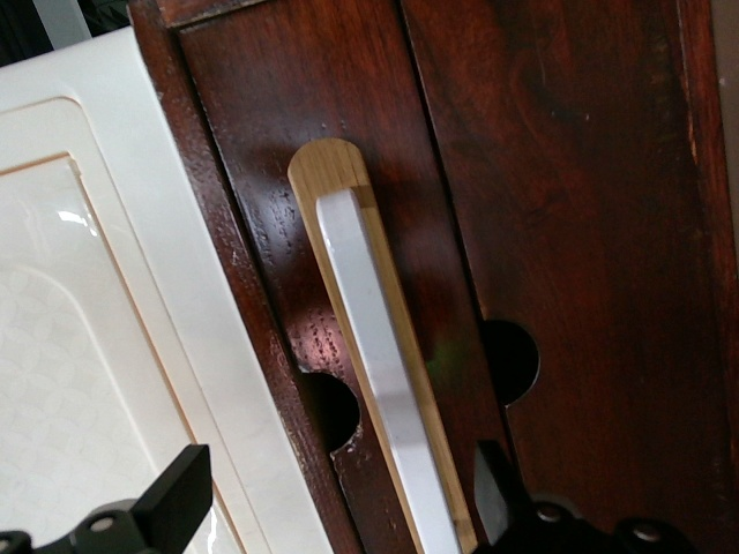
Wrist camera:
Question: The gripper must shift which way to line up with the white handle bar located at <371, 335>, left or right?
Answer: right

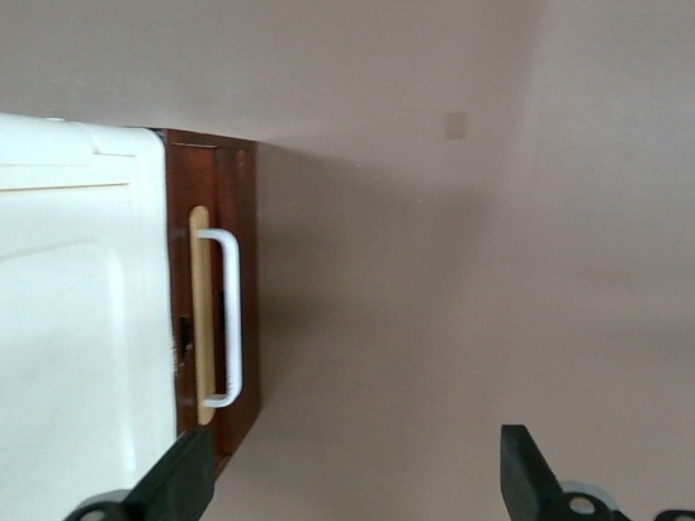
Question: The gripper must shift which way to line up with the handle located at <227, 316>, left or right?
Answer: left

